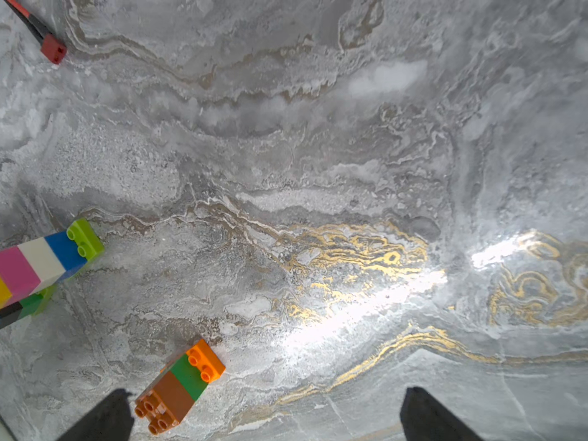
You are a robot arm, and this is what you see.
- To hold on to the green brick at [187, 373] for as long as possible while panning, which way should the camera go, right or left?
Options: left | right
- left
- Which side of the photo is the green brick at [187, 373] on, right or left?
Options: right | left
- left
